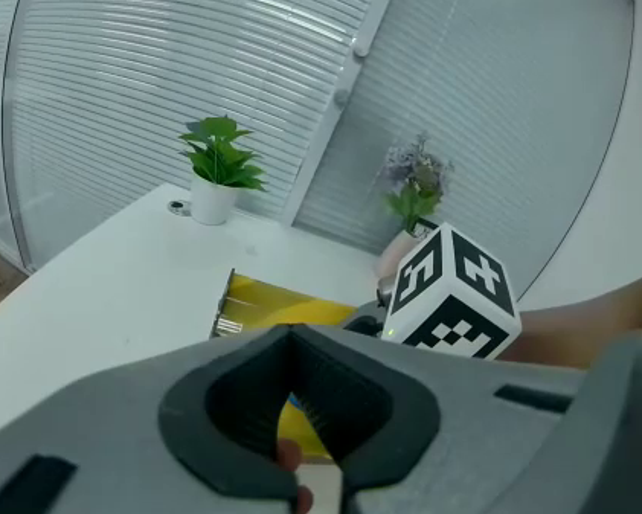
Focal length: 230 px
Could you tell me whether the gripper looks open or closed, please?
The gripper's jaws look mostly closed, with a small gap between them.

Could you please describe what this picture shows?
A gripper is held over a white table with a yellow item, a leafy plant in a white pot, a vase of purple flowers and a cube covered in black-and-white markers, in front of windows with blinds.

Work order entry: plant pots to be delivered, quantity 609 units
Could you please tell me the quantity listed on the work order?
609 units

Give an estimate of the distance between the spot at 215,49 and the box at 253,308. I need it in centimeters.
53.3 centimetres

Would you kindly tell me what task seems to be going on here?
Someone seems to be using a gripper to handle the yellow item on the table, though the exact task isn't clear.

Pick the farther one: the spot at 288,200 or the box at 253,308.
the spot at 288,200

